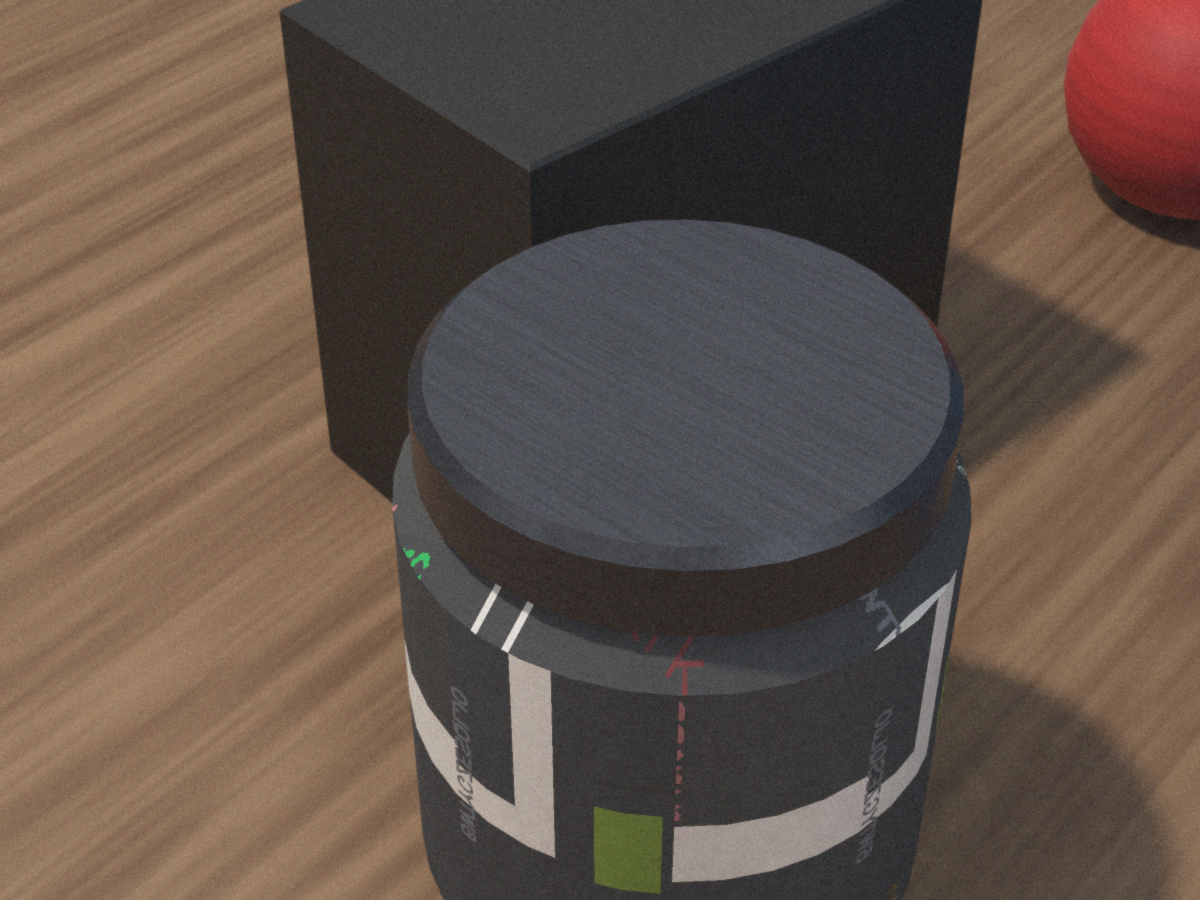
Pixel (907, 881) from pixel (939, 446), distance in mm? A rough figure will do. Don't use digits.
Eighty-seven millimetres
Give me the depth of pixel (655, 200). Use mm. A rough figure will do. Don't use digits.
Three hundred eleven millimetres
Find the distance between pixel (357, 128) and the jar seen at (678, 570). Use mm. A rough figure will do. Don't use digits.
One hundred twenty-five millimetres
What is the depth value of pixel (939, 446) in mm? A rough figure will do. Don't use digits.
Two hundred forty-three millimetres
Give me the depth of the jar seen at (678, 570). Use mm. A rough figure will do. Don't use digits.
Two hundred twenty-nine millimetres
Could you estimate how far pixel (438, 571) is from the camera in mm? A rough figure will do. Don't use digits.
Two hundred fifty-two millimetres
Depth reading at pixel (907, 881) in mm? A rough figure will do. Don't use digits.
Two hundred ninety-nine millimetres
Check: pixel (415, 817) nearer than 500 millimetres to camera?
Yes
